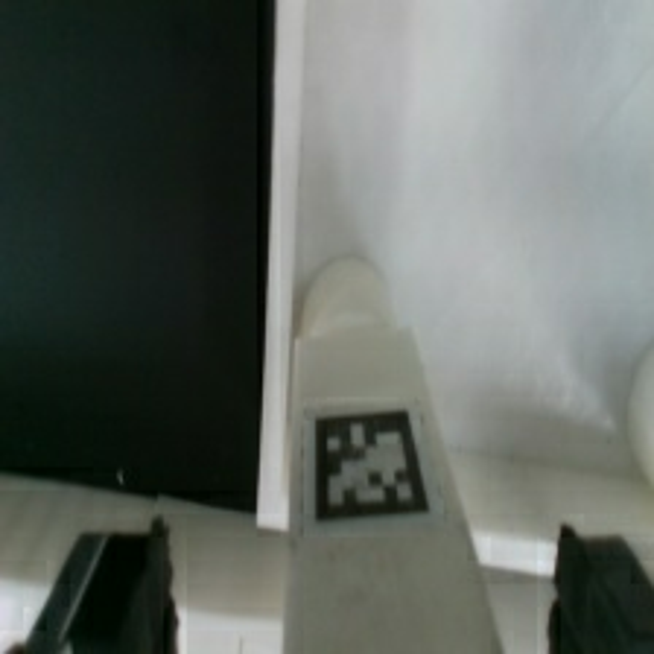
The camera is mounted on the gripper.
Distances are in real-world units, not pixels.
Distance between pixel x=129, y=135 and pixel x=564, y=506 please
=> 15 cm
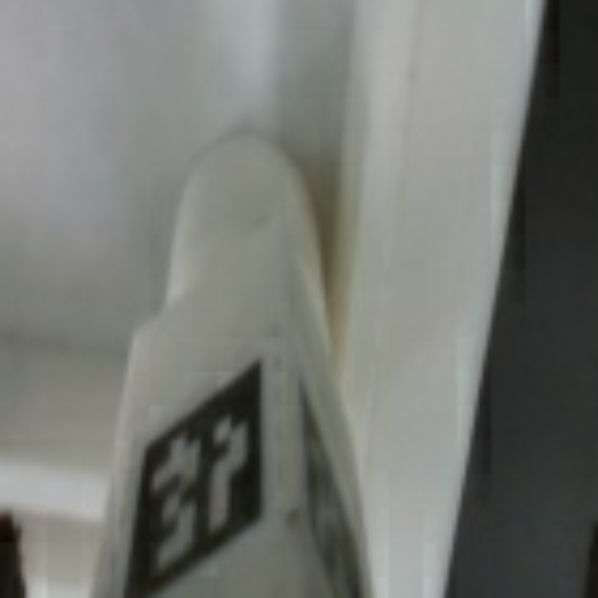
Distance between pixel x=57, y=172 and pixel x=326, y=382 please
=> 7 cm
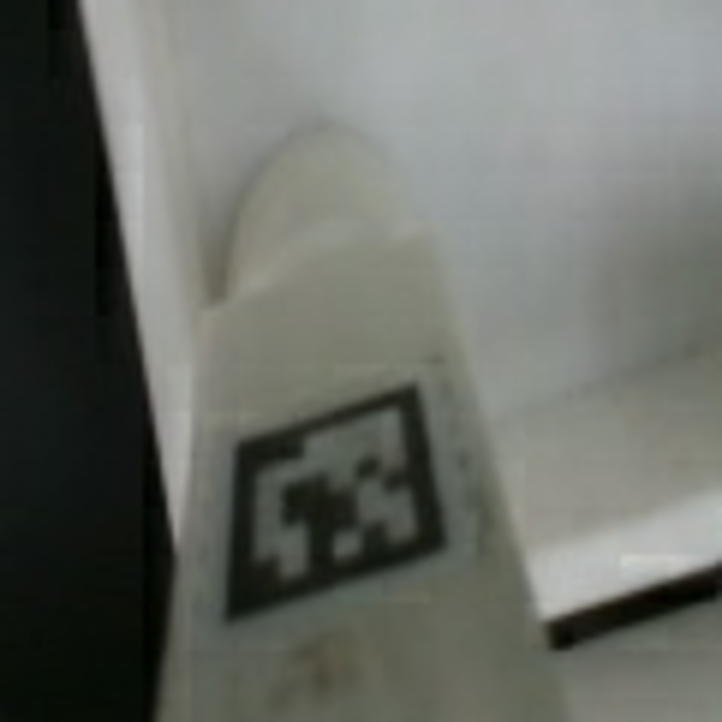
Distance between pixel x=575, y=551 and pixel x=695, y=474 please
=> 2 cm
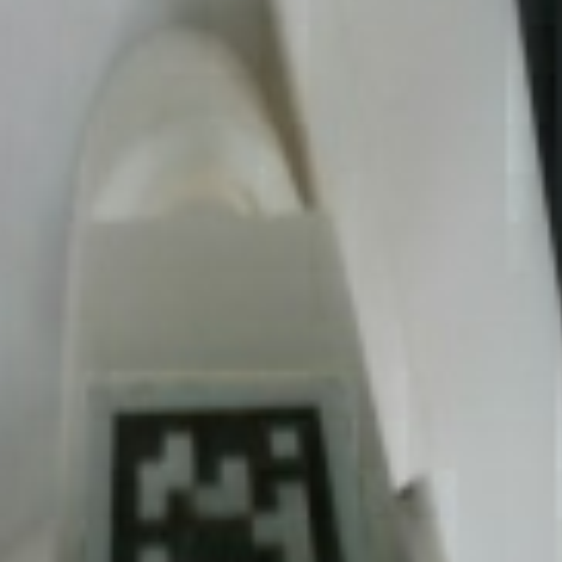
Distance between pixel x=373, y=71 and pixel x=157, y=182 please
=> 3 cm
